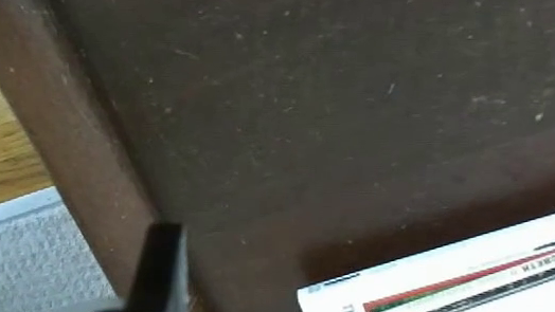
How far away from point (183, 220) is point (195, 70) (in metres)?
0.084

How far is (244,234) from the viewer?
0.402 metres

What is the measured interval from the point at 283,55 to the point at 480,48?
0.291ft

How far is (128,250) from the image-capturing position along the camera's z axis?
14.98 inches

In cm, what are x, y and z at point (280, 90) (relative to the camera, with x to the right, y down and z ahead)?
(0.1, -3.1, 36.5)

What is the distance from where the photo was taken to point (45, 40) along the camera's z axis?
1.115 ft

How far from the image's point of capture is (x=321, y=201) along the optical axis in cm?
39.3

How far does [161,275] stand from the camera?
13.2cm

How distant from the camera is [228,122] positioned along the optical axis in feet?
1.222

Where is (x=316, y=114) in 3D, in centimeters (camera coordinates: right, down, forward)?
(1.8, -2.0, 37.0)

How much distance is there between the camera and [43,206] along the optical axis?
3.969 ft

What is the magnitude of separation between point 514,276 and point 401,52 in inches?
4.68

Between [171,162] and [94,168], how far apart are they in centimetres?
3.9

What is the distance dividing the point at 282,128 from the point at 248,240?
0.067m

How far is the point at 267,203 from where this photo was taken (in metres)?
0.394

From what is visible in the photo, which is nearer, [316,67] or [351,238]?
[316,67]

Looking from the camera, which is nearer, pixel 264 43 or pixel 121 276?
pixel 264 43

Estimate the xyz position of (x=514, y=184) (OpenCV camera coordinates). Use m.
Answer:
(0.116, 0.014, 0.388)

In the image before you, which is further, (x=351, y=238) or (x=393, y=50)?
(x=351, y=238)

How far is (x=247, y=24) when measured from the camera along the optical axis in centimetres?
35.1

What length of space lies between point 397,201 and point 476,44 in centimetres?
8.8
